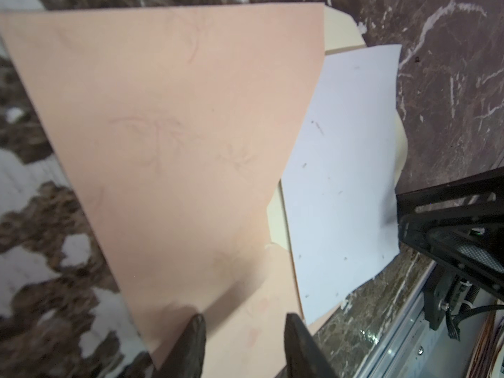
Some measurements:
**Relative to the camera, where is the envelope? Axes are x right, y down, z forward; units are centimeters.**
[-2.4, -2.0, 7.7]

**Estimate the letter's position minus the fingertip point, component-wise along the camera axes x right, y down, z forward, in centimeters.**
[5.8, -6.5, 3.6]

